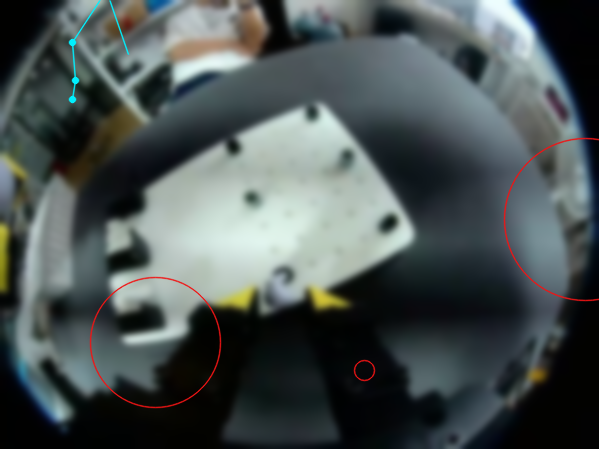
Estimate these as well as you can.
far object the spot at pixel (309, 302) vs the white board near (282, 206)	The white board near (282, 206)
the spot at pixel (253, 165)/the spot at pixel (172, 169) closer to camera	The spot at pixel (253, 165)
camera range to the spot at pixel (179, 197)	17 centimeters
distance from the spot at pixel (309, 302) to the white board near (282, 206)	7 centimeters
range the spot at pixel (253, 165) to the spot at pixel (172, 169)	10 centimeters
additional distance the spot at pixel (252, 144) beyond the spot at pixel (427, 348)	7 centimeters
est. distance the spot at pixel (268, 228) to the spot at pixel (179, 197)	10 centimeters
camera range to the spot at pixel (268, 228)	14 centimeters
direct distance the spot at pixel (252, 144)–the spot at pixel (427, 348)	23 centimeters
